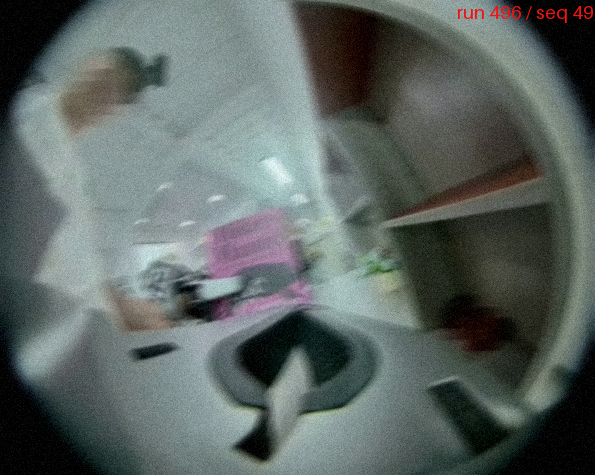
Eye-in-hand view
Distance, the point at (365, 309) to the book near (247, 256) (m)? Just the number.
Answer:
0.462
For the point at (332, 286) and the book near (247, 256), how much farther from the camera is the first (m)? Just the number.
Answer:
0.602
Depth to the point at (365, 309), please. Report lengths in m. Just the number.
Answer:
0.446
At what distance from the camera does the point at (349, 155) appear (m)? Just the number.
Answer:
0.258
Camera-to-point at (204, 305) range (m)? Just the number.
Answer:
0.208
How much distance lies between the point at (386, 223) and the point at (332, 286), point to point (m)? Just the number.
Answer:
0.709
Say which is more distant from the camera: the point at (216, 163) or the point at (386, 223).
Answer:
point at (216, 163)
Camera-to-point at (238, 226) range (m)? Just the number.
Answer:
0.261
